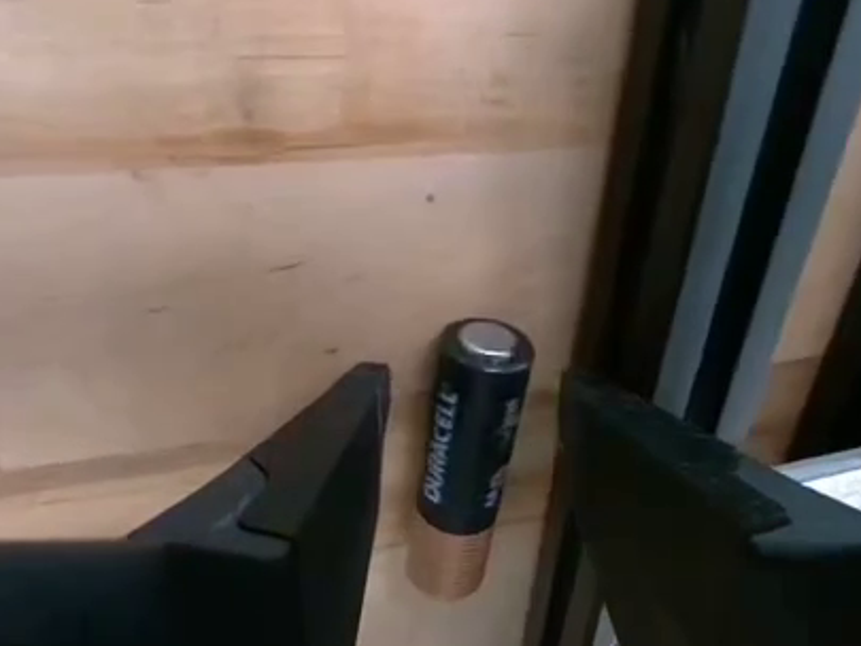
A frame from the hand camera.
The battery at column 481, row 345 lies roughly 15 mm from the fingertips.
